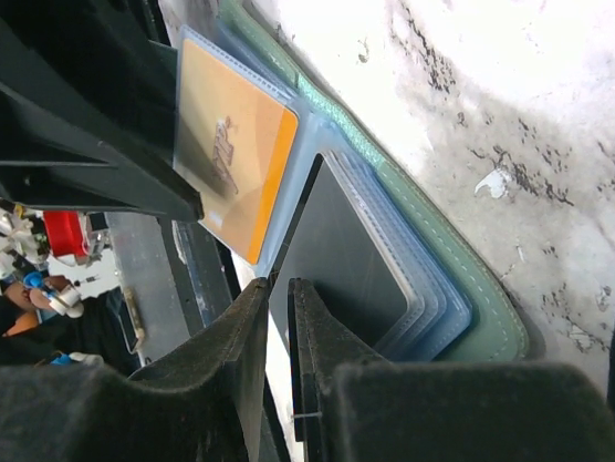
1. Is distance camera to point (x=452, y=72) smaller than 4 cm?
No
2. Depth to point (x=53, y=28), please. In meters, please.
0.170 m
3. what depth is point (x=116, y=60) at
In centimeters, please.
17.1 cm
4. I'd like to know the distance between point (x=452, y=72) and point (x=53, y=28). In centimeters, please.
15.9 cm
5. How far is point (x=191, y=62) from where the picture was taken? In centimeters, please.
15.3 cm
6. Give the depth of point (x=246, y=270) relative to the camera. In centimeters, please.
23.0 cm
